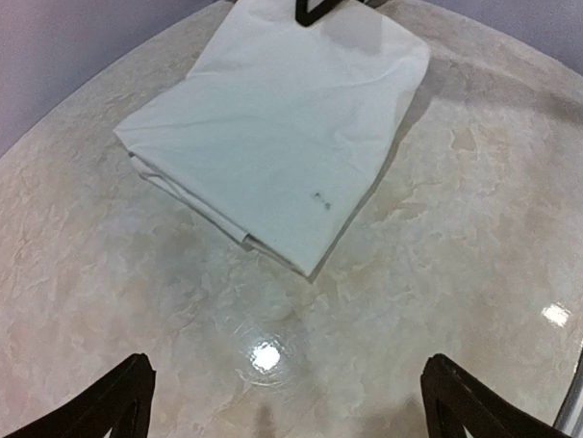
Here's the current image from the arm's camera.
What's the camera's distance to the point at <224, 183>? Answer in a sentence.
As far as I can tell, the point at <224, 183> is 28.3 cm from the camera.

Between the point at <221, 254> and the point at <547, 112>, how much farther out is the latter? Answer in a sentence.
The distance from the camera to the point at <547, 112> minus the distance to the point at <221, 254> comes out to 6.2 cm.

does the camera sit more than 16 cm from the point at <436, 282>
yes

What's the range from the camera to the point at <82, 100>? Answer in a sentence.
The point at <82, 100> lies at roughly 39.9 cm from the camera.

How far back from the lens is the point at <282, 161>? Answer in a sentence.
In camera coordinates, the point at <282, 161> has a depth of 29.2 cm.

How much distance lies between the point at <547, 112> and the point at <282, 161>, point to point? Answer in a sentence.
Between the point at <547, 112> and the point at <282, 161>, the distance is 35.3 cm.

